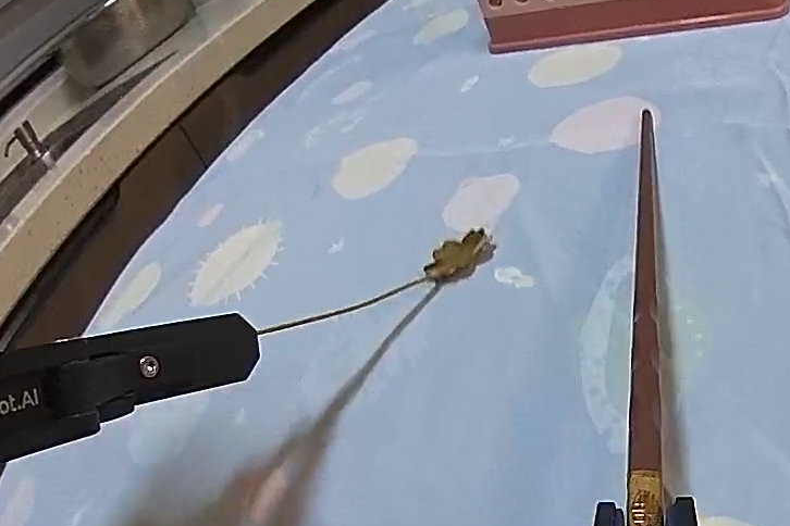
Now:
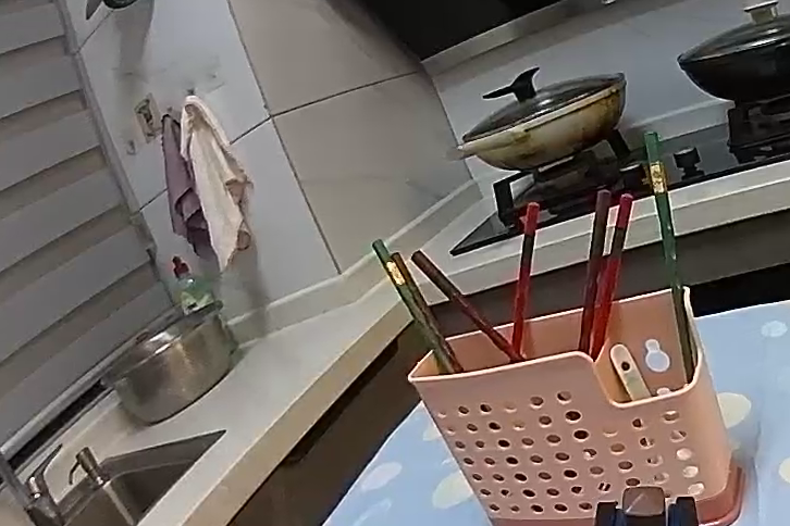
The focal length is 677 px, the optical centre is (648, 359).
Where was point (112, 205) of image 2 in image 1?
out of view
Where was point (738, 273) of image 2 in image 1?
out of view
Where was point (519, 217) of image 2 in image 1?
out of view
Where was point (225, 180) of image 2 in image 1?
out of view
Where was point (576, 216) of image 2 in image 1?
out of view
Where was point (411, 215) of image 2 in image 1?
out of view
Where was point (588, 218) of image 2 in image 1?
out of view
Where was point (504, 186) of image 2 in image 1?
out of view
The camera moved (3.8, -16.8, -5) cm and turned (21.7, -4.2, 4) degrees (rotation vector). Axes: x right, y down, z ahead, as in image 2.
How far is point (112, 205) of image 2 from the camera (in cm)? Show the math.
In image 1: out of view, so can't triangulate
Depth by eye ≈ 102.8 cm
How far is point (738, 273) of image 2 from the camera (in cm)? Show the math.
In image 1: out of view, so can't triangulate
Depth by eye ≈ 95.2 cm
